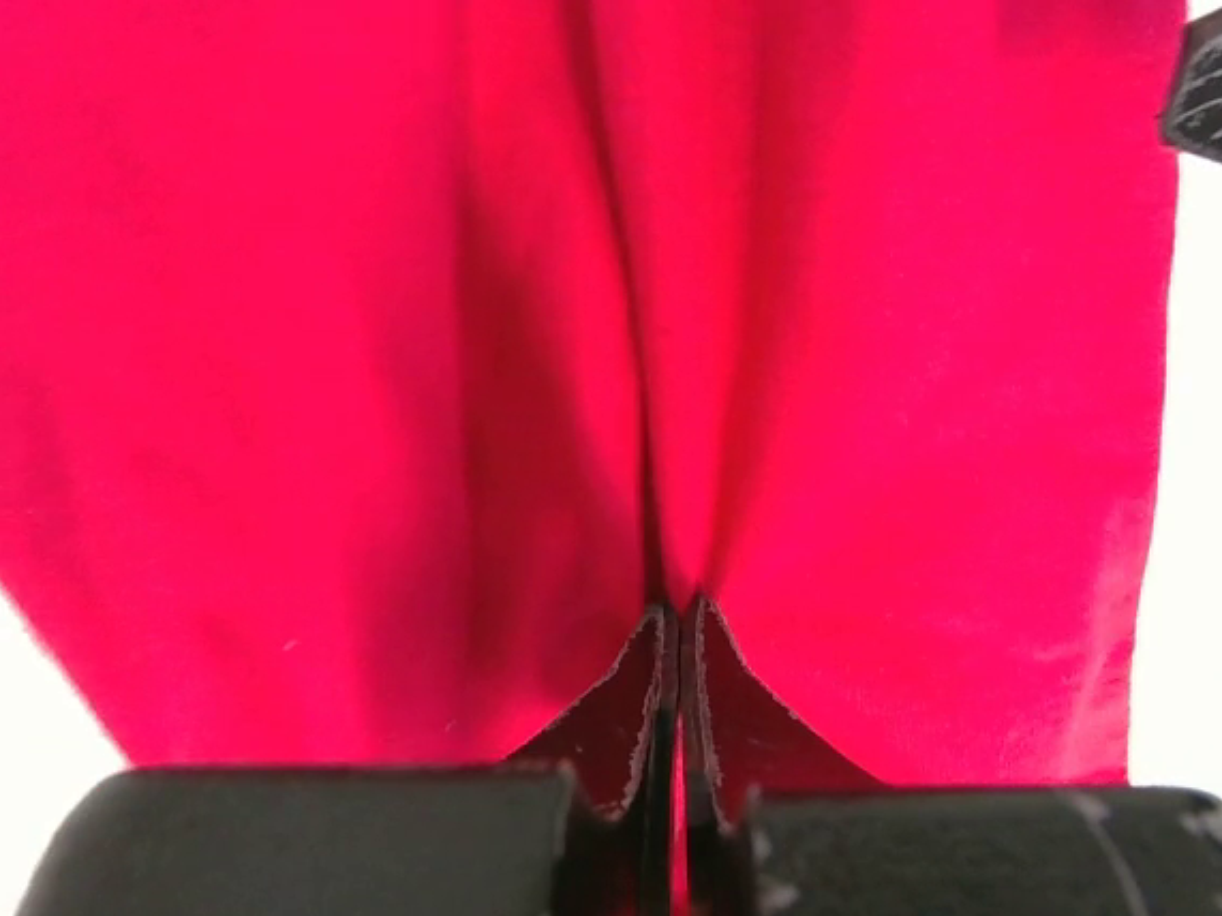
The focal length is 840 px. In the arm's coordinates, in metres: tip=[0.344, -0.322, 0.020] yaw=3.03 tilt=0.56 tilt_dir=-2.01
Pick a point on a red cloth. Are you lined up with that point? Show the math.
Red cloth: at (371, 287)
Going straight down, the gripper lands at: (681, 621)
Offset right in the picture ≈ -0.045 m
Offset up in the picture ≈ 0.059 m
Picture right, in the arm's axes = (cos(yaw), sin(yaw)) = (cos(3.03), sin(3.03)) = (-0.994, 0.111)
Picture up, in the arm's axes = (-sin(yaw), cos(yaw)) = (-0.111, -0.994)
Move = offset right * picture right + offset up * picture up = -0.045 * (-0.994, 0.111) + 0.059 * (-0.111, -0.994) = (0.038, -0.064) m
Goal = tip + move = (0.344, -0.322) + (0.038, -0.064) = (0.382, -0.386) m
Distance to move = sqrt(0.038^2 + (-0.064)^2) = 0.074 m
Lined up (within 0.02 m)? 0.074 >= 0.02, so no
